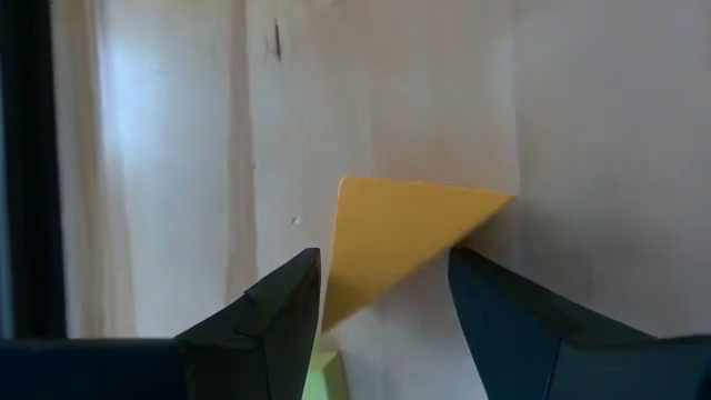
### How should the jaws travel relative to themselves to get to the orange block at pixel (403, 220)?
0.002 metres to the right / 0.020 metres up / 0.011 metres back

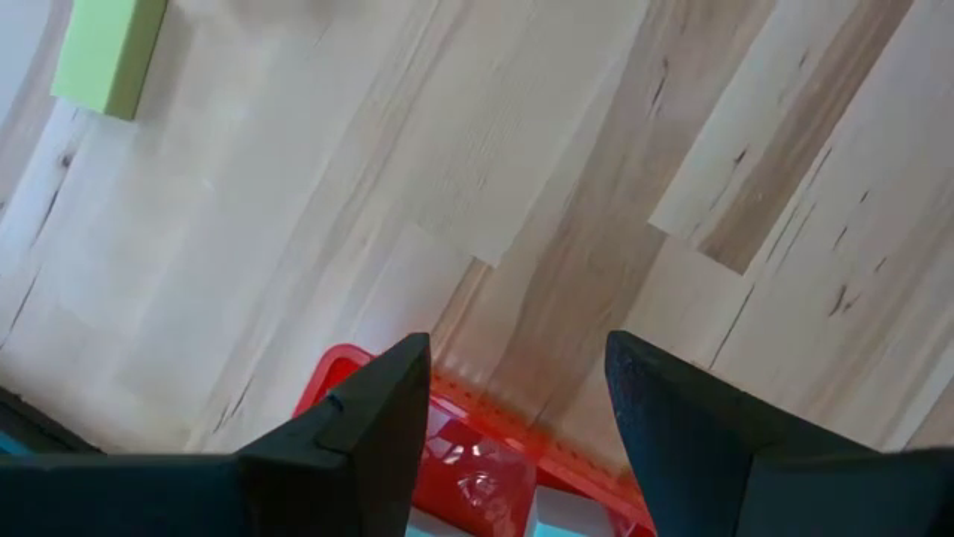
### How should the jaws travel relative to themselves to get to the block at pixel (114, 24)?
0.172 metres to the left / 0.087 metres up / 0.138 metres forward

